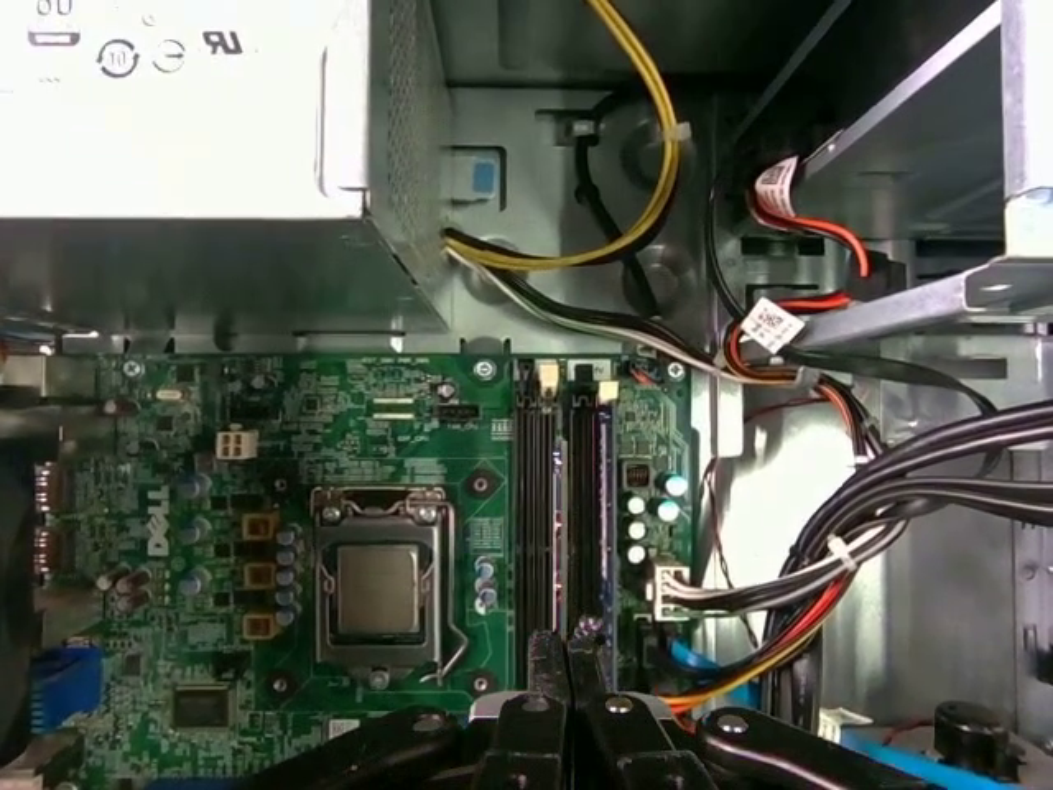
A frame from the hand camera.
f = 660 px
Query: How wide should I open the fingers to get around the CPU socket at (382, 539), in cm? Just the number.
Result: 4.9
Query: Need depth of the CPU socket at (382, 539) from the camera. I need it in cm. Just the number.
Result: 24.0
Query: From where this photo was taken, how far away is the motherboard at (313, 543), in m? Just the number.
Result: 0.243
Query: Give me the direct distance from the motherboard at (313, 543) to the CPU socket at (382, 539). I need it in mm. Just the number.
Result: 27
